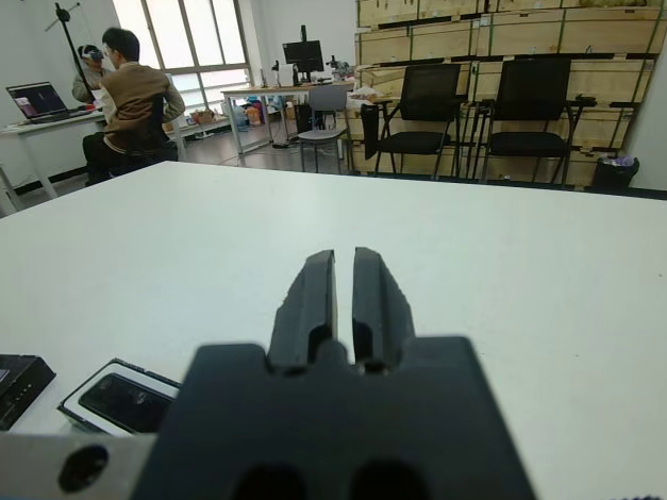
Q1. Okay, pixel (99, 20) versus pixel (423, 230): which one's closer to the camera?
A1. Pixel (423, 230).

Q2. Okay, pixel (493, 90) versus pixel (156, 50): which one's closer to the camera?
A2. Pixel (493, 90).

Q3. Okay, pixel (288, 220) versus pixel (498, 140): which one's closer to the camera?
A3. Pixel (288, 220).

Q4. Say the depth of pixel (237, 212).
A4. Roughly 0.57 m.

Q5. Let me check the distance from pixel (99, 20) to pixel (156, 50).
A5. Roughly 0.71 m.

